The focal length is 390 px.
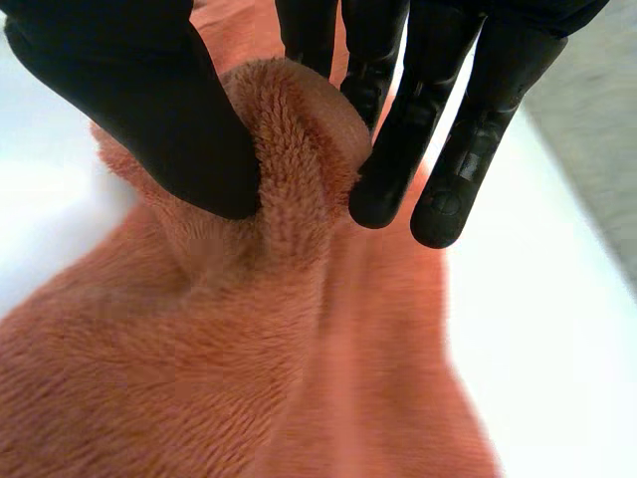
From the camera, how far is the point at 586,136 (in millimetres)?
588

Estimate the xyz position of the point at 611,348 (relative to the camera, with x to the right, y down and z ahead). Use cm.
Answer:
(29.3, 11.1, 38.4)

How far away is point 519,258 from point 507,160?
0.16 m

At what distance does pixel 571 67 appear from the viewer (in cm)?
61.2

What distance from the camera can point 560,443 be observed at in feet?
0.87

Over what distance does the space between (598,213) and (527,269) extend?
0.31m

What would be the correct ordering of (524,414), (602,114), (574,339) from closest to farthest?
(524,414) < (574,339) < (602,114)

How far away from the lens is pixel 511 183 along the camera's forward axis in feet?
1.46

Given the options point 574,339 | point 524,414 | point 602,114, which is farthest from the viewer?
point 602,114

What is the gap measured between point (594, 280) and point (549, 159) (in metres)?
0.21

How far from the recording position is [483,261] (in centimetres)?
32.6

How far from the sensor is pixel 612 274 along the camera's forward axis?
1.615ft

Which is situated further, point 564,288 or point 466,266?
point 564,288

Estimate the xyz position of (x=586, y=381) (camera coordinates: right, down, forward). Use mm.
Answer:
(226, 121, 323)

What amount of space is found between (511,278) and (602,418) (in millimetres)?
127

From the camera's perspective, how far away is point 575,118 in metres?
0.60

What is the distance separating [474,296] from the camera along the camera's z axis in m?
0.29

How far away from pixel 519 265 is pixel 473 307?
10.1 cm

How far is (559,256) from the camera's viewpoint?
1.385ft

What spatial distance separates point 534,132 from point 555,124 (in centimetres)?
5.4

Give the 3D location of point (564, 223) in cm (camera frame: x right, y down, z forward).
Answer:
(31.0, -1.5, 48.2)

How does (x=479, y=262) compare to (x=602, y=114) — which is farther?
(x=602, y=114)

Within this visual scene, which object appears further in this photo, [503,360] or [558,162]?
[558,162]
